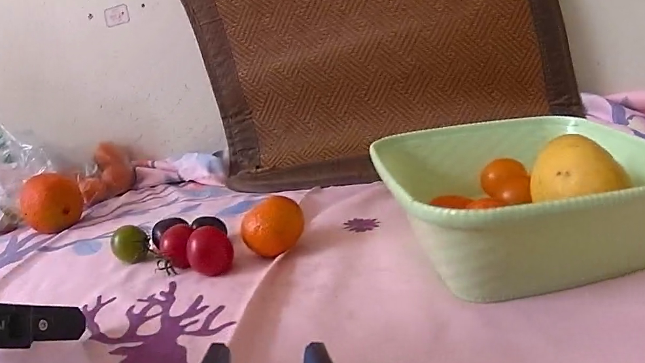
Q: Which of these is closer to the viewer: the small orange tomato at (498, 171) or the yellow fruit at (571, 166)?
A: The yellow fruit.
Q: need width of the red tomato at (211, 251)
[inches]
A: 1.1 inches.
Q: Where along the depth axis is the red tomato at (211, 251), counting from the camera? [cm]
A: 29.8 centimeters.
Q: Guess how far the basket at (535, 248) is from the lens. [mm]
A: 190 millimeters.
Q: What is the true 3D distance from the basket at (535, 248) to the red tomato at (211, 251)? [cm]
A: 18.5 centimeters.
